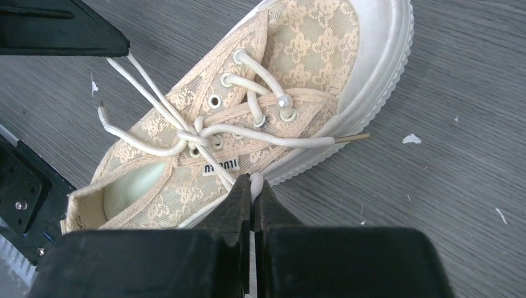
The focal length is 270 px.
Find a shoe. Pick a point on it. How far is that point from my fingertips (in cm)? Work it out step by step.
Where the fingertips would meet: pixel (254, 185), depth ≈ 14.9 cm
Shoe: pixel (285, 90), depth ≈ 14.6 cm
Ahead = object depth − fingertip depth = 14.6 − 14.9 = -0.3 cm
Right of the fingertips ≈ 1.7 cm
Down from the fingertips ≈ -5.2 cm
Straight-line distance = √(ahead² + right² + down²) = √((-0.3)² + 1.7² + (-5.2)²) = 5.5 cm
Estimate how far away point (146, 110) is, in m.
0.239
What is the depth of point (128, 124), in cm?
24.6
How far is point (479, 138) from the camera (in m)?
0.158
